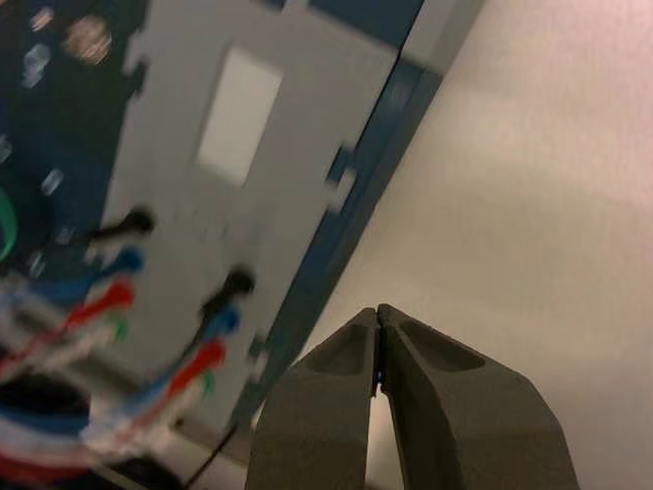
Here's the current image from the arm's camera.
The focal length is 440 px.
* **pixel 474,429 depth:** 7cm.
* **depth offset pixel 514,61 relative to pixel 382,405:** -9cm.
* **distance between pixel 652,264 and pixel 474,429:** 21cm.
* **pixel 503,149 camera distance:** 23cm.
